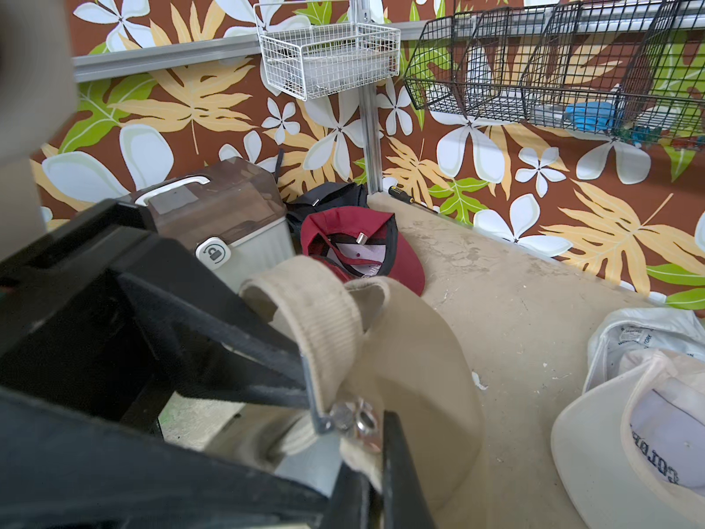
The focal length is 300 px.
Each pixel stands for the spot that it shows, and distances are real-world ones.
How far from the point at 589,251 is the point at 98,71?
914mm

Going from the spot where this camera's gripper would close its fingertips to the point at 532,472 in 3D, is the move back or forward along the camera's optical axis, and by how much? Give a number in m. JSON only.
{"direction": "forward", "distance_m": 0.246}

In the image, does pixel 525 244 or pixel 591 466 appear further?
pixel 525 244

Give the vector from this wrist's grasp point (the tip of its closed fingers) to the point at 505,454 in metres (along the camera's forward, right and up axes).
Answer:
(0.264, 0.185, -0.171)

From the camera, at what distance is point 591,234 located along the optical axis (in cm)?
55.1

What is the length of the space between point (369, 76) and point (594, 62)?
1.324 ft

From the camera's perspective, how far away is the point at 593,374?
353 millimetres

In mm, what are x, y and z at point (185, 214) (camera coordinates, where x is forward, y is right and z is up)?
(526, -282, 80)

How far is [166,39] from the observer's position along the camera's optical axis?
546 mm

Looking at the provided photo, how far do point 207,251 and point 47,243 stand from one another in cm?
47.1

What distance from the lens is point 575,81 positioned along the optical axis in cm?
46.6

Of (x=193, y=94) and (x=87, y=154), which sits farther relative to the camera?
(x=193, y=94)

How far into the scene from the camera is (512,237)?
690 millimetres

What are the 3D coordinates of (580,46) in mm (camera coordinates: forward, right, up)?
(440, 358, 318)

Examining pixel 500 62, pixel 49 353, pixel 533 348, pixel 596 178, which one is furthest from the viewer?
pixel 500 62

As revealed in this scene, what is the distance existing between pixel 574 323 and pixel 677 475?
0.703ft

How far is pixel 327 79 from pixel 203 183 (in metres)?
0.303

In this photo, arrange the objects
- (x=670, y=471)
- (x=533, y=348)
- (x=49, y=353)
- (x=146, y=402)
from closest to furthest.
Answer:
(x=49, y=353) < (x=146, y=402) < (x=670, y=471) < (x=533, y=348)

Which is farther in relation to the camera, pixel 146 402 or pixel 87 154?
pixel 87 154

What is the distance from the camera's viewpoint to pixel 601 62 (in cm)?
43.0

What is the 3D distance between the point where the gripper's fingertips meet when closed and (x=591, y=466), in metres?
0.384

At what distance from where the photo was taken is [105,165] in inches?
22.31

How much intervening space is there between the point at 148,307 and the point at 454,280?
571 mm

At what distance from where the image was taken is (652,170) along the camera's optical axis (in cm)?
44.0

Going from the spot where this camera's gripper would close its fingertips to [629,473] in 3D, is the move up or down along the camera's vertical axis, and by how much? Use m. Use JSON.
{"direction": "down", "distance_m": 0.163}

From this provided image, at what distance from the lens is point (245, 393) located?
0.384 ft

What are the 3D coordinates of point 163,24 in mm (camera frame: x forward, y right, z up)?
(536, -326, 388)
